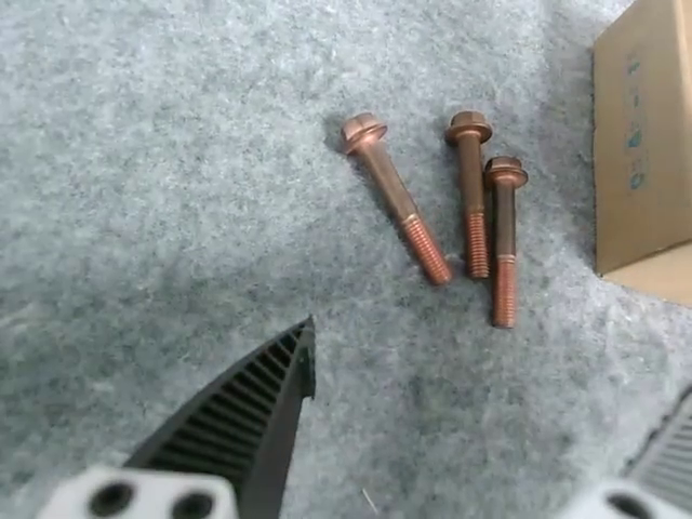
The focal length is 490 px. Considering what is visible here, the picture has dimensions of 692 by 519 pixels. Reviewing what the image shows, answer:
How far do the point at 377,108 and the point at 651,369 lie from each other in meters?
0.170

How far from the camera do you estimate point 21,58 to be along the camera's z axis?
7.17 inches

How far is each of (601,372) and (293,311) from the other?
0.135 metres

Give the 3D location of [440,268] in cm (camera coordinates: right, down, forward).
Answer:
(3.8, 0.3, 19.6)

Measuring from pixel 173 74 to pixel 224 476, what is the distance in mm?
171

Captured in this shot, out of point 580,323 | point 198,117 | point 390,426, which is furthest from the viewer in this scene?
point 580,323

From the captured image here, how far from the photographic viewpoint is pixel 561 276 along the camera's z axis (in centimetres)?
22.3

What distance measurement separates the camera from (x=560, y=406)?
0.646 feet

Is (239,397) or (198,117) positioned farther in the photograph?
(198,117)

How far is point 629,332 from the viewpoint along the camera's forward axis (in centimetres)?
22.3

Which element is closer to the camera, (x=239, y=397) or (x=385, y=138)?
(x=239, y=397)

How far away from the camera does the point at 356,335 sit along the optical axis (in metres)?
0.181

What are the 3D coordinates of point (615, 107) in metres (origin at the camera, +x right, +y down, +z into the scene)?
(0.142, -0.080, 0.257)

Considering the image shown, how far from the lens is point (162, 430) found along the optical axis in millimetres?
89

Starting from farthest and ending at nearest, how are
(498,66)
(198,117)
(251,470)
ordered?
(498,66)
(198,117)
(251,470)

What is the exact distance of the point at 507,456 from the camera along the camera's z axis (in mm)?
182

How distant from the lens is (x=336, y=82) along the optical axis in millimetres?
227

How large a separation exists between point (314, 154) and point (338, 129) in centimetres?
1.9

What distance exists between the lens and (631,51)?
26.0 centimetres

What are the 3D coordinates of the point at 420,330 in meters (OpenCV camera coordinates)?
(0.029, 0.027, 0.190)

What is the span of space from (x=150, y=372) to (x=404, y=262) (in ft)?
0.336

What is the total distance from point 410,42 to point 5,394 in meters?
0.230

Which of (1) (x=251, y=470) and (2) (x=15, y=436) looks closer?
(1) (x=251, y=470)
